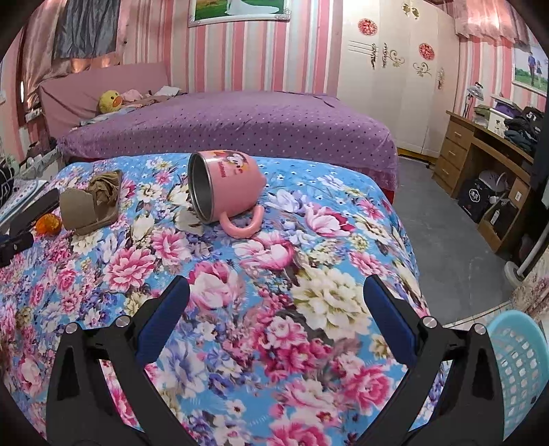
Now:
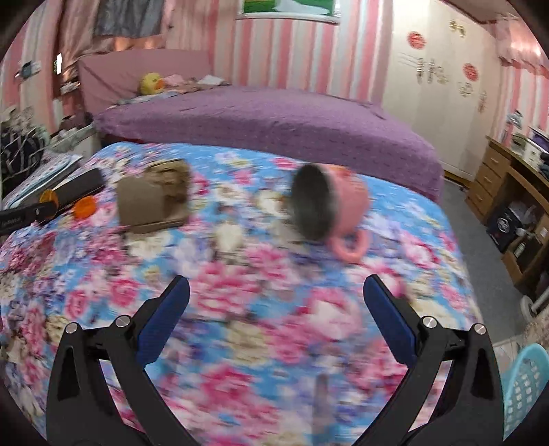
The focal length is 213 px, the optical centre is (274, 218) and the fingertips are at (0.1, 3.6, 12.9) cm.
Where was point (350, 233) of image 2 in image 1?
[246, 211]
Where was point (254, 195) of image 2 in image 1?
[168, 190]
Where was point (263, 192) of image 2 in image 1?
[176, 188]
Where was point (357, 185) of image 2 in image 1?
[241, 164]
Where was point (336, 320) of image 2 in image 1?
[216, 290]
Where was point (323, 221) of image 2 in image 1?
[208, 202]
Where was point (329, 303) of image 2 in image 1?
[210, 274]
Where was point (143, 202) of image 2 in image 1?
[80, 209]
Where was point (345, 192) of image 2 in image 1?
[222, 172]
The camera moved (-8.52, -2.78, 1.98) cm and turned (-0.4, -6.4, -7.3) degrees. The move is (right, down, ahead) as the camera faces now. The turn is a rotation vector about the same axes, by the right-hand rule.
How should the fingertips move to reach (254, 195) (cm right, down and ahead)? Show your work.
Same point in image 1: (168, 190)
Lens distortion: too large to triangulate
Depth ≈ 26.7 cm
Right of the camera = (x − centre x) × depth ÷ focal length = (254 − 274) × 26.7 ÷ 213 = -2.5 cm
Down from the camera = (y − centre y) × depth ÷ focal length = (195 − 218) × 26.7 ÷ 213 = -2.9 cm
Offset = (right, down, depth) − fingertips = (-2.5, -2.9, 26.7) − (0.1, 3.6, 12.9) = (-2.6, -6.5, 13.8) cm
Would closing now pinch that exact spot? no
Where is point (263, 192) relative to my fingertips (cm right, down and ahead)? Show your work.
Same point in image 1: (176, 188)
Lens distortion: too large to triangulate
Depth ≈ 27.1 cm
Right of the camera = (x − centre x) × depth ÷ focal length = (263 − 274) × 27.1 ÷ 213 = -1.4 cm
Down from the camera = (y − centre y) × depth ÷ focal length = (192 − 218) × 27.1 ÷ 213 = -3.3 cm
Offset = (right, down, depth) − fingertips = (-1.4, -3.3, 27.1) − (0.1, 3.6, 12.9) = (-1.5, -6.9, 14.2) cm
Would closing now pinch that exact spot? no
